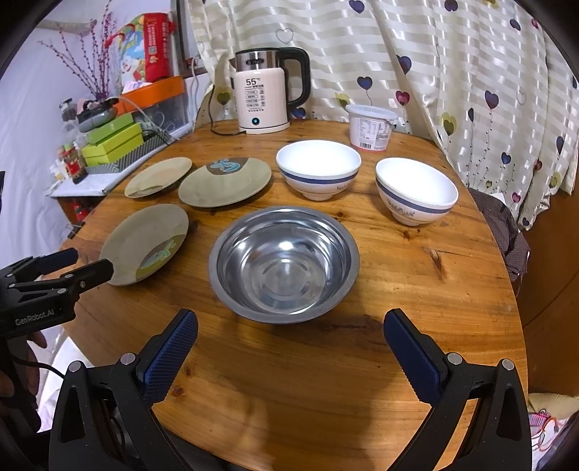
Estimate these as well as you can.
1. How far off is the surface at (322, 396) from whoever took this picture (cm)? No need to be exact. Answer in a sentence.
The distance from the camera to the surface at (322, 396) is 14 cm.
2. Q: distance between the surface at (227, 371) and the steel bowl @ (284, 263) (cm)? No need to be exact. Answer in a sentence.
The surface at (227, 371) and the steel bowl @ (284, 263) sit about 12 cm from each other.
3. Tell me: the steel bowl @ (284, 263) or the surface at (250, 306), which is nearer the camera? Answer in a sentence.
Measured from the camera, the closer of the steel bowl @ (284, 263) and the surface at (250, 306) is the surface at (250, 306).
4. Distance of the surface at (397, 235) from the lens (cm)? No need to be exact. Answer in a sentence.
Looking through the camera, the surface at (397, 235) is about 25 cm away.
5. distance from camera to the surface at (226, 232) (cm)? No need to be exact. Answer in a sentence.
The surface at (226, 232) lies at roughly 21 cm from the camera.
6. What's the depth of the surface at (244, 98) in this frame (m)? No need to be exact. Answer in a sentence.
The range from the camera to the surface at (244, 98) is 0.47 m.
